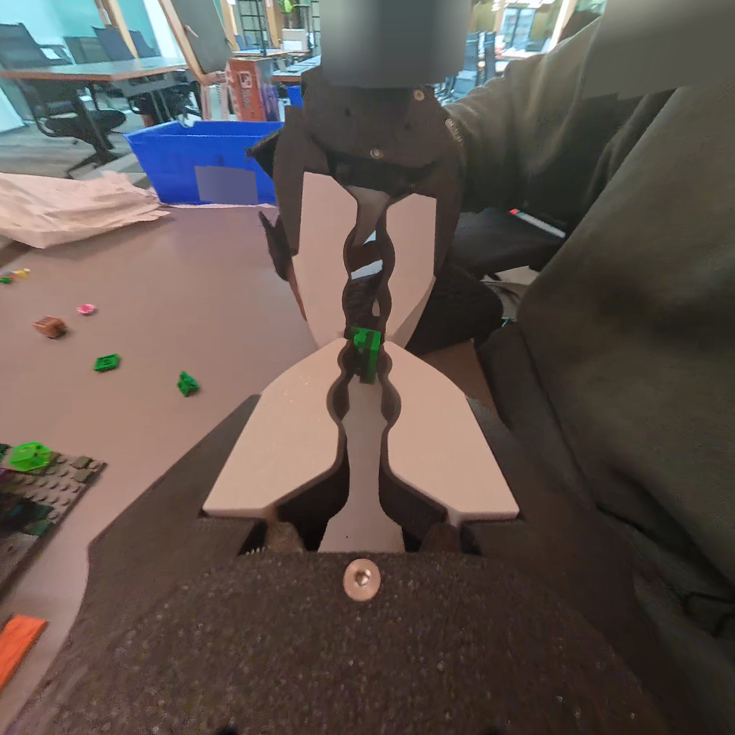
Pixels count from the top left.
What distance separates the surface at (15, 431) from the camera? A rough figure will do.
23 cm.

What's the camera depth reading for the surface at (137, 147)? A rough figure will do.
50 cm.

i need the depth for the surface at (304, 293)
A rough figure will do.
14 cm.

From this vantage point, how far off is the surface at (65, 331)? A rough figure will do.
31 cm.

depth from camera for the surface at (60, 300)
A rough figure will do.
35 cm.

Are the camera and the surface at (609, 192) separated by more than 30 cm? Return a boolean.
False

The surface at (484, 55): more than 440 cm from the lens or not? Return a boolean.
False

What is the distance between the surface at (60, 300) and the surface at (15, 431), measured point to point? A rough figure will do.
19 cm.

